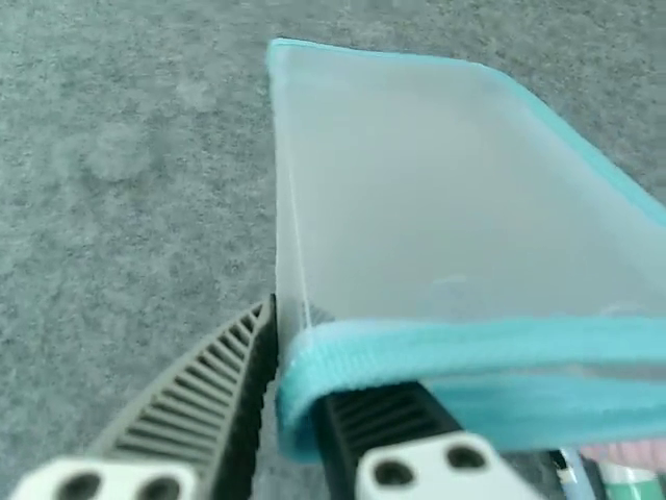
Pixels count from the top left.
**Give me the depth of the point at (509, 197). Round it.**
22 centimeters

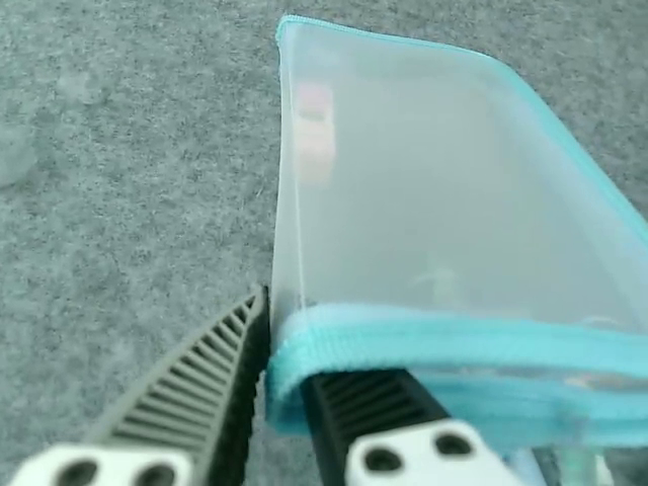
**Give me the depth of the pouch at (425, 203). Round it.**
21 centimeters

